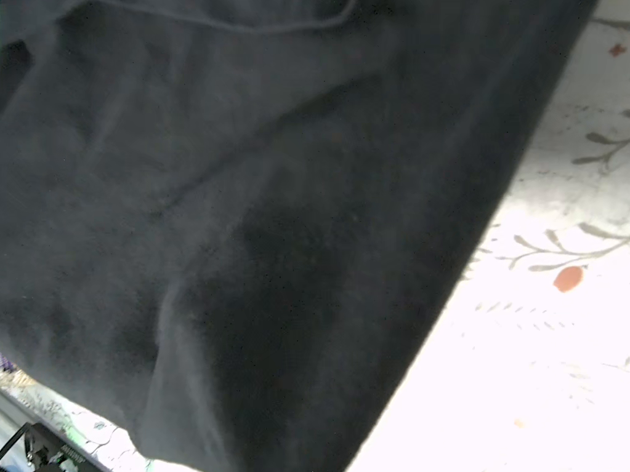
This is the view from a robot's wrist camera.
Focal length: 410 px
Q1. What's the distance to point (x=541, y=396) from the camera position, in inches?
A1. About 7.0 in.

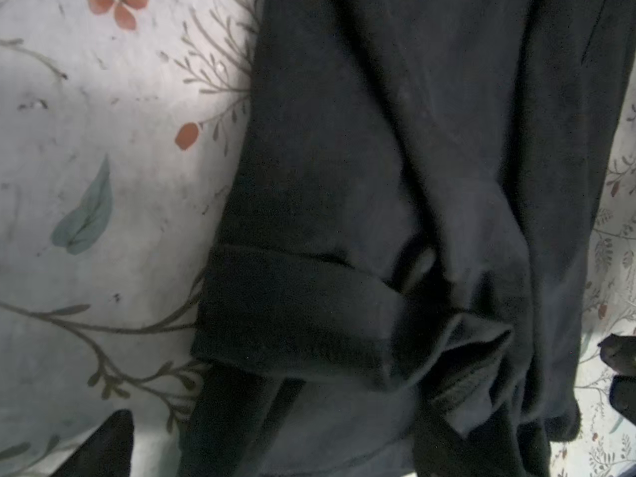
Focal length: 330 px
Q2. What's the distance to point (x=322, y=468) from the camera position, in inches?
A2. About 4.8 in.

